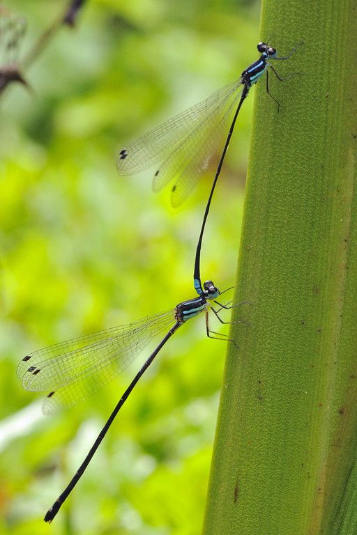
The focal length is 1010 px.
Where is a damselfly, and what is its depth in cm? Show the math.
Location: (105, 364)
Opposite edges: (44, 410), (212, 283)
Apparent size = √((212 − 44)² + (410 − 283)²) = 211 px
Real size ≈ 3.3 cm
Depth = focal length × real size ÷ apparent size = 1010 × 3.3 ÷ 211 = 15.8 cm
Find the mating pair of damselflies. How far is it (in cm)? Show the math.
Location: (125, 342)
Opposite edges: (45, 520), (261, 42)
Apparent size = √((261 − 45)² + (520 − 42)²) = 525 px
Real size ≈ 7.9 cm
Depth = focal length × real size ÷ apparent size = 1010 × 7.9 ÷ 525 = 15.2 cm
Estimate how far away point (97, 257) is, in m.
0.205
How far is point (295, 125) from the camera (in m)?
0.104
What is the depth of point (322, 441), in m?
0.106
